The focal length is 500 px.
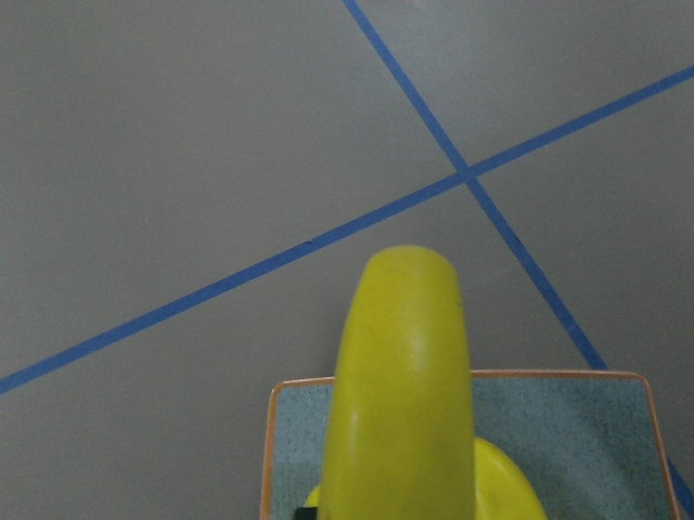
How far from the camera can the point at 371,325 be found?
5.15 inches

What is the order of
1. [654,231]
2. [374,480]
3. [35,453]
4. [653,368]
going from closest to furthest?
[374,480], [35,453], [653,368], [654,231]

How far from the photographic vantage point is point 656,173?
1.285 feet

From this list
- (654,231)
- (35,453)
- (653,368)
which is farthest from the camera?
(654,231)

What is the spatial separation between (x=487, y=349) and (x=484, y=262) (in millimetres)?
63

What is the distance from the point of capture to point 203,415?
32.8cm

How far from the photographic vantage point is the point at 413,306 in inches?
5.20

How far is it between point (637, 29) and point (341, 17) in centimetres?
26.0

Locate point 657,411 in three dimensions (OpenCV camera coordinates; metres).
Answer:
(0.205, 0.099, 0.332)

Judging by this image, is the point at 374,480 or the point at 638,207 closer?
the point at 374,480

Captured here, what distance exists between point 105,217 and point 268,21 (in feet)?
0.717

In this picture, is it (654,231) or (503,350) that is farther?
(654,231)

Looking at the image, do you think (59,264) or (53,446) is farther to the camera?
(59,264)

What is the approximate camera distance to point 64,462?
0.318 meters

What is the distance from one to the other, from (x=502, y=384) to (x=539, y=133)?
0.240 metres

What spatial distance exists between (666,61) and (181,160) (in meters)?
0.414

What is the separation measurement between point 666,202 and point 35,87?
0.511m

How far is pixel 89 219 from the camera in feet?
1.226

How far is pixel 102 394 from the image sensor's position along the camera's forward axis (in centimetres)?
33.2

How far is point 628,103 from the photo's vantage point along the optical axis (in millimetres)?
413

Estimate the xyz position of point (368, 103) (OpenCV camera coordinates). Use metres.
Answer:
(0.017, -0.130, 0.411)

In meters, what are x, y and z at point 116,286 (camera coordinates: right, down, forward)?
(-0.163, 0.017, 0.357)

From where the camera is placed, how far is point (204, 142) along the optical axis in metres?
0.397
